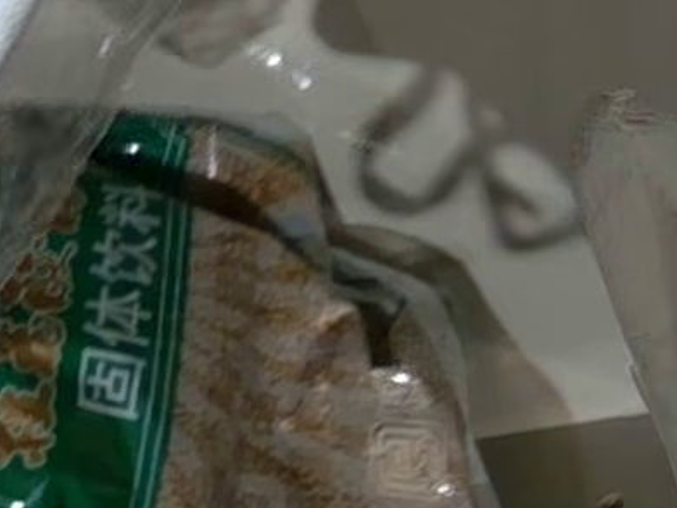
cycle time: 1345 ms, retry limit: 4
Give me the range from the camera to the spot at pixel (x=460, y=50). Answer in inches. The camera is 14.3 in from the spot at pixel (x=460, y=50).
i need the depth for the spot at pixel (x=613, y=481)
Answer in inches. 15.5 in from the camera.
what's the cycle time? The cycle time is 1345 ms.
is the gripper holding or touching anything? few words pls Can't tell, no clear contact visible
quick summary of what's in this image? A blurry close-up of a clear plastic package with brown, grainy-looking contents and a green strip with Chinese text, in front of a pale surface with dark rounded markings.
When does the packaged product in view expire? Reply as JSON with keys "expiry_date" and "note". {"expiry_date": null, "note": "can't tell, no expiry date is visible in the photo"}
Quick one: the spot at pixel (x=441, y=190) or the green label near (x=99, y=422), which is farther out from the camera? The spot at pixel (x=441, y=190) sits farther back.
